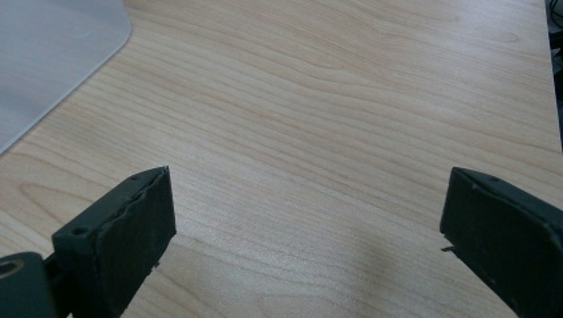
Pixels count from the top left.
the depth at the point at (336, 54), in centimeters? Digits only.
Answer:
17.7
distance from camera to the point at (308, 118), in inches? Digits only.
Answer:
5.9
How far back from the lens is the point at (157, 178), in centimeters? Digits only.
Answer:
7.8
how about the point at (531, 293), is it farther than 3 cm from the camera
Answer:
Yes.
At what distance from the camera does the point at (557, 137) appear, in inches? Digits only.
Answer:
6.3
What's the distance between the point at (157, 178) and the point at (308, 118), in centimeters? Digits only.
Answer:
9.0
